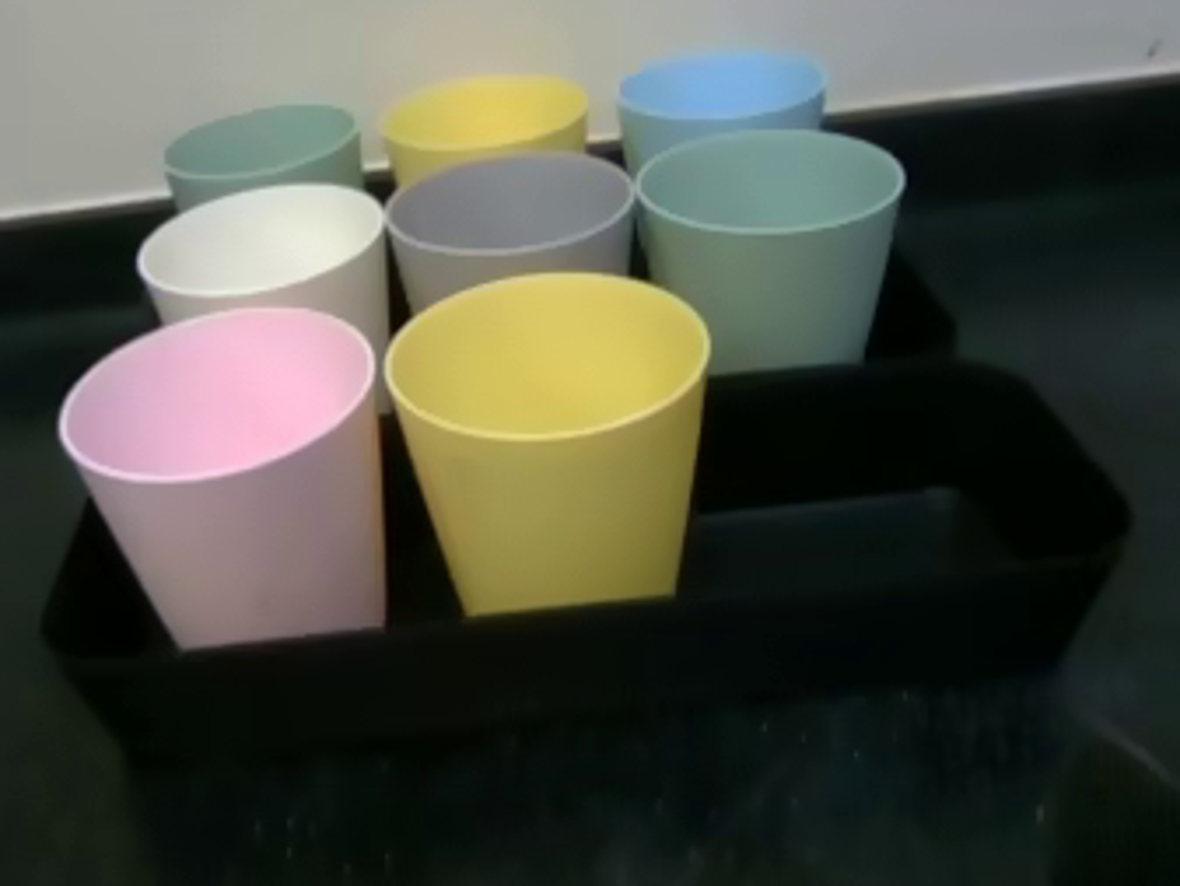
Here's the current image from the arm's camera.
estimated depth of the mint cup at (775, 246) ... 12 inches
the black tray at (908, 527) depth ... 13 inches
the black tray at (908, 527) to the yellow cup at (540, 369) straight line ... 5 inches
